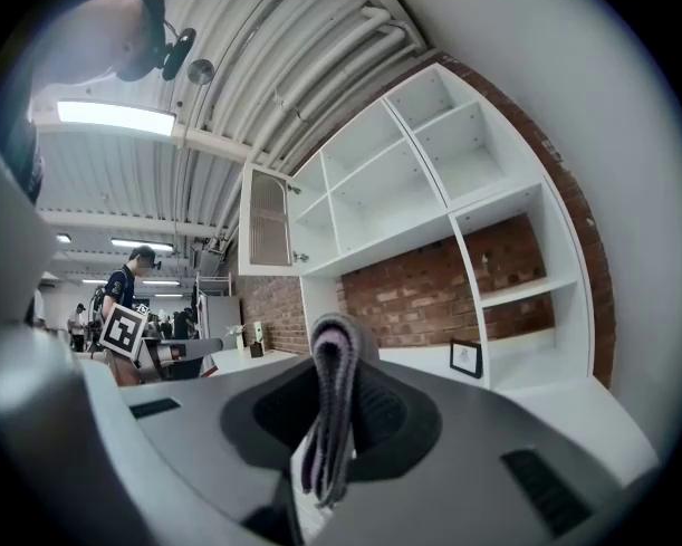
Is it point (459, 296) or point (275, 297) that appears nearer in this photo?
point (459, 296)

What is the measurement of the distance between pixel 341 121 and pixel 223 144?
48.15 inches

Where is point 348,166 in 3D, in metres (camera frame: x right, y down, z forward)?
(0.050, -0.650, 0.927)

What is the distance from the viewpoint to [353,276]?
1.01 meters

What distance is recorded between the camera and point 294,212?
3.003ft

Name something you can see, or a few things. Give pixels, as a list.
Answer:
- cloth (333, 403)

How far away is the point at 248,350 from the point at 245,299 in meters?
0.86

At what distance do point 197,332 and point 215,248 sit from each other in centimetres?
160.9

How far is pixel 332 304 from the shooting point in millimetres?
943

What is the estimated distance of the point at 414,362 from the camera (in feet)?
2.17

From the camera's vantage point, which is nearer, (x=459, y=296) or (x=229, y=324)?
(x=459, y=296)

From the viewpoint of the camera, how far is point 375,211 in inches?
33.30

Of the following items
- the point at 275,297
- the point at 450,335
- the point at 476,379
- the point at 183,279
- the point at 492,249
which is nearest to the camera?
the point at 476,379

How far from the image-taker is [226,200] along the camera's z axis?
85.45 inches

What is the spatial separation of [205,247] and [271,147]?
2.76 m

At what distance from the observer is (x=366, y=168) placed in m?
0.61

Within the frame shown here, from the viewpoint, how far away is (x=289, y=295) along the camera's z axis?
4.859 ft

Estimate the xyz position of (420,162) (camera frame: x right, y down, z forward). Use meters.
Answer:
(0.257, -0.355, 0.456)
